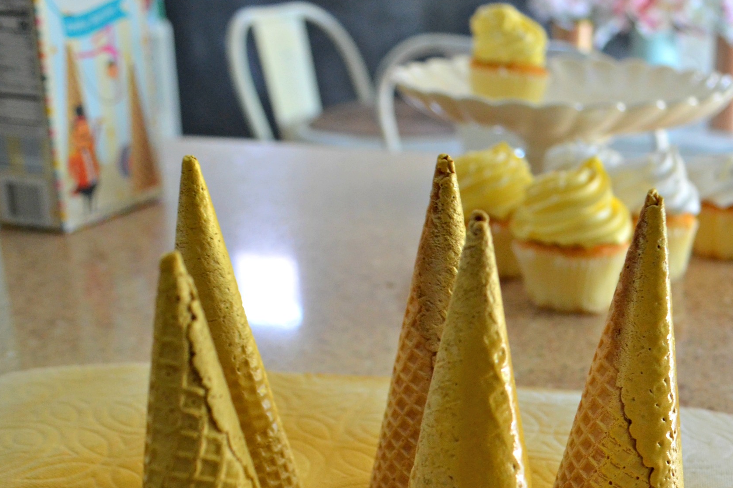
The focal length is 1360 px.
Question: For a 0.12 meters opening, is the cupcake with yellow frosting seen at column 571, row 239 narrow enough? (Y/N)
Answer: Y.

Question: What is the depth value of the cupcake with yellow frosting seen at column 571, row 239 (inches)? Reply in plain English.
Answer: The cupcake with yellow frosting seen at column 571, row 239 appears at a camera distance of 26.7 inches.

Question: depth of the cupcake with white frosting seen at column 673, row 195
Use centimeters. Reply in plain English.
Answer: The distance from the camera to the cupcake with white frosting seen at column 673, row 195 is 72.5 centimeters.

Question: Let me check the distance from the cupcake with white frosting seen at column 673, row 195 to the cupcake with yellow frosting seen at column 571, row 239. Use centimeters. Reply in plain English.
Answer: The segment joining the cupcake with white frosting seen at column 673, row 195 and the cupcake with yellow frosting seen at column 571, row 239 has a length of 7.9 centimeters.

